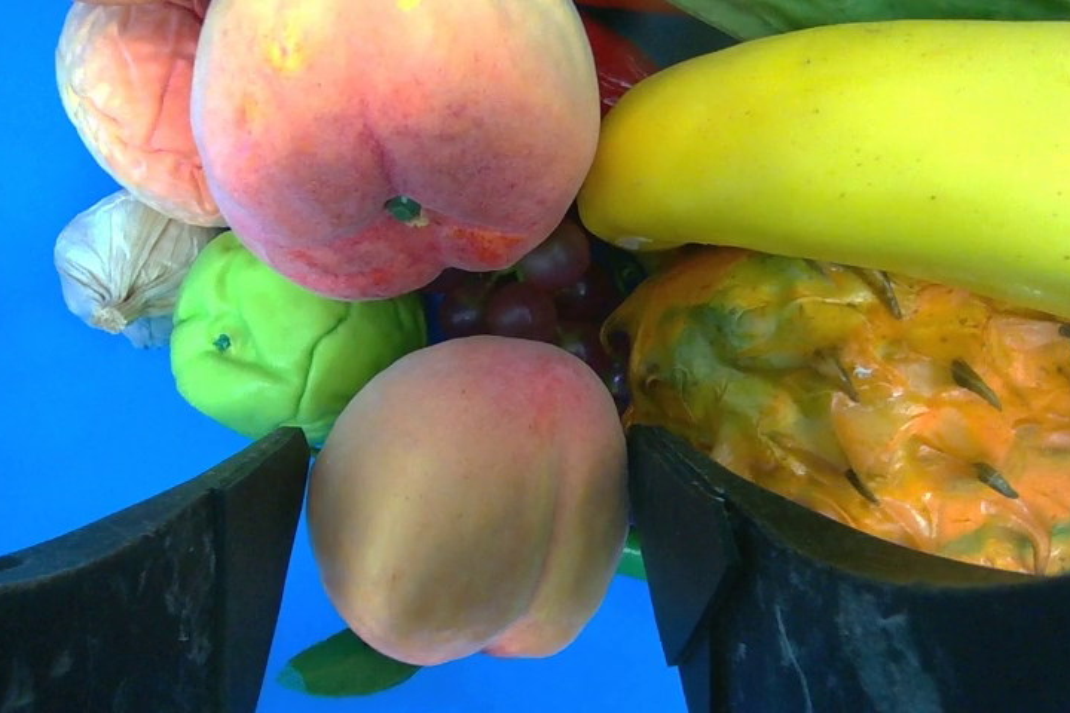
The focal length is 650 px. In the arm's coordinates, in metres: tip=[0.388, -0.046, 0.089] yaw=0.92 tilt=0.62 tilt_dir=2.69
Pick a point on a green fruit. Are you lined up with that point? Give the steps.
Green fruit: at (281, 348)
Where the gripper would land if lowered straight down: (468, 440)
Error right in the image ≈ -0.044 m
Error up in the image ≈ 0.020 m
Image right, in the arm's axes = (cos(yaw), sin(yaw)) = (cos(0.92), sin(0.92)) = (0.606, 0.796)
Image up, in the arm's axes = (-sin(yaw), cos(yaw)) = (-0.796, 0.606)
Move = error right · image right + error up · image up = -0.044 · (0.606, 0.796) + 0.020 · (-0.796, 0.606) = (-0.043, -0.023) m
New position = tip + move = (0.388, -0.046) + (-0.043, -0.023) = (0.345, -0.069) m
Distance to move = √((-0.043)² + (-0.023)²) = 0.049 m
Lined up (within 0.02 m)? 0.049 ≥ 0.02, so no
